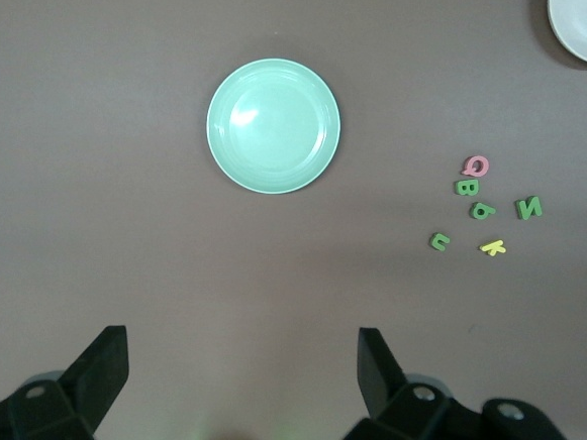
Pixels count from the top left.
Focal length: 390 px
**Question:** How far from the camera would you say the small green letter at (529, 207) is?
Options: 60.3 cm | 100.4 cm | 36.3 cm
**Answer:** 60.3 cm

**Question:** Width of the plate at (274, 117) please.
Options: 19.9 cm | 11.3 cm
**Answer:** 19.9 cm

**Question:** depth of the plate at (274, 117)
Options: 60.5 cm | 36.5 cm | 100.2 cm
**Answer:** 60.5 cm

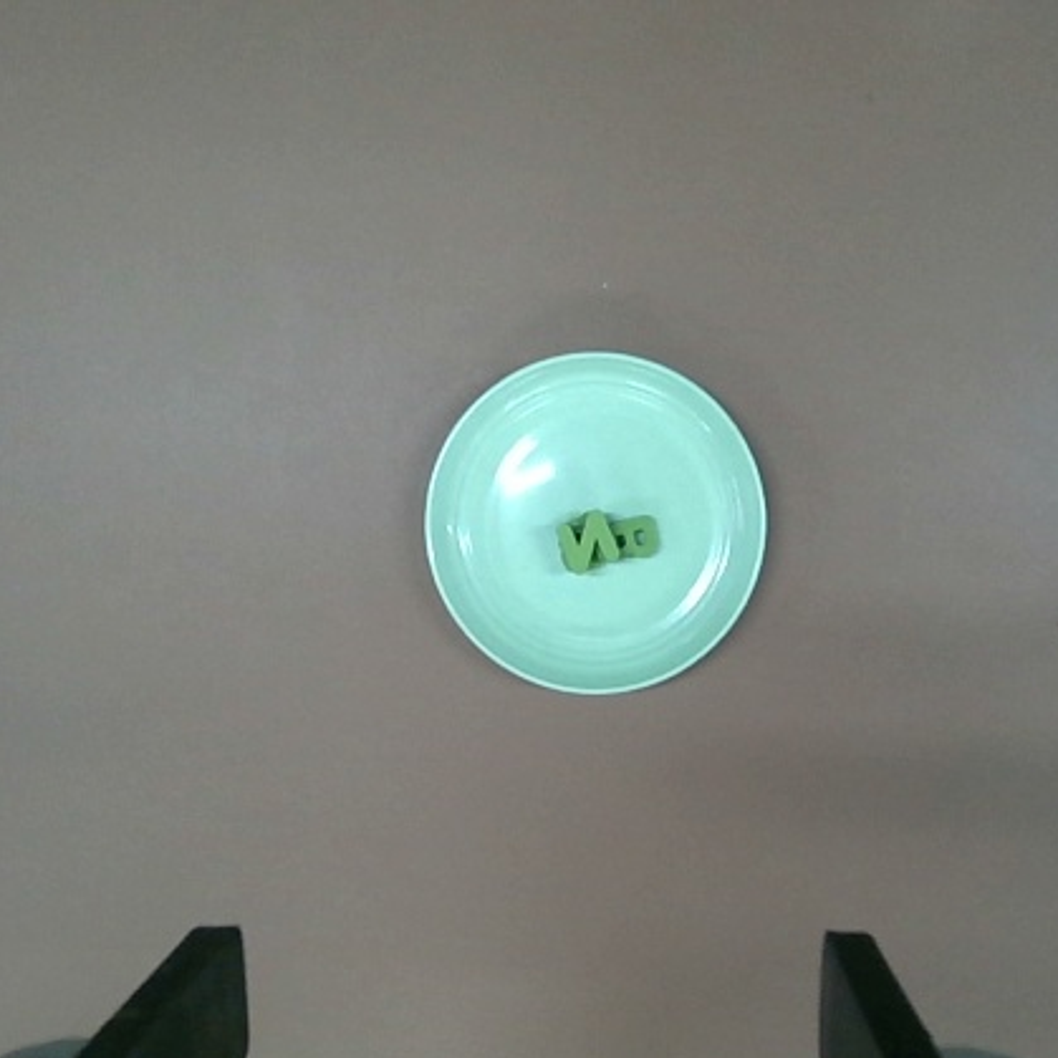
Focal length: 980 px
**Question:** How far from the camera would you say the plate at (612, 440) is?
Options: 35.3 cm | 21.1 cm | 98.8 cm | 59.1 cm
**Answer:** 59.1 cm

